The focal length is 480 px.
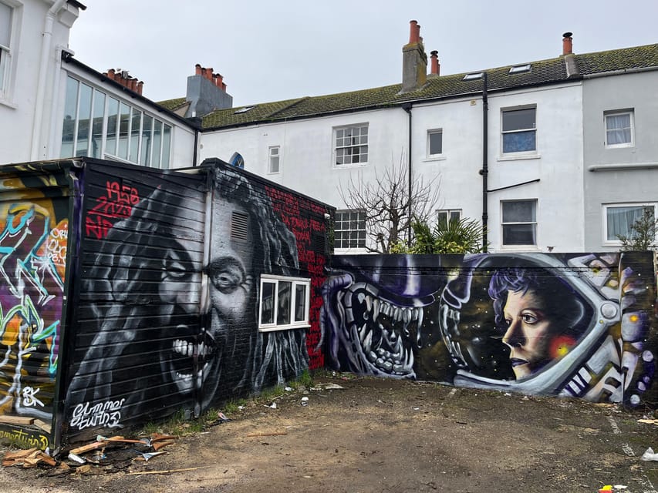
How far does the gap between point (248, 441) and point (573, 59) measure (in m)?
16.6

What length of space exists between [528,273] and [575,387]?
215 centimetres

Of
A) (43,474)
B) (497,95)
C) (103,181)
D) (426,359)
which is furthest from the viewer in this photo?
(497,95)

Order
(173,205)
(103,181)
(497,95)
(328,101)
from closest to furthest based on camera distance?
1. (103,181)
2. (173,205)
3. (497,95)
4. (328,101)

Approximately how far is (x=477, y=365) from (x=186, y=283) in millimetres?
5742

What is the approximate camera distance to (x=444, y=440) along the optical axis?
623 cm

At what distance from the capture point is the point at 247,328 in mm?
7863

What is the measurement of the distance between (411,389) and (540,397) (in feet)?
7.54

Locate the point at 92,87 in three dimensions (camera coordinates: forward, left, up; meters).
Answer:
(11.16, 5.49, 3.69)

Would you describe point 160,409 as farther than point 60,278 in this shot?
Yes

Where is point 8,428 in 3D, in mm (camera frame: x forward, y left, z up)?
(5320, 3540, -2017)

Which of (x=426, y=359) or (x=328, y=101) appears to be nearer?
(x=426, y=359)

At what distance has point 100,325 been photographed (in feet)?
17.9

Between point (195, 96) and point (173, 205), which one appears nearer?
point (173, 205)

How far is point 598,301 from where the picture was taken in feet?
27.8

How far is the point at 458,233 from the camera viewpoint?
10.2m

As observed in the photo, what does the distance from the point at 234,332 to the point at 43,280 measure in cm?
292

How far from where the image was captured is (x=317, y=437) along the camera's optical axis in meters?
6.26

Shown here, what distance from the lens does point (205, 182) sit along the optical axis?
7027mm

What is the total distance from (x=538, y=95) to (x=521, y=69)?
2.80 meters

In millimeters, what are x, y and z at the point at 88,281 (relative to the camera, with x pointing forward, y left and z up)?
(5316, 2660, -388)

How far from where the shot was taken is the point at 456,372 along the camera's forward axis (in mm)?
9406

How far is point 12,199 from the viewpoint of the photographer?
18.6ft
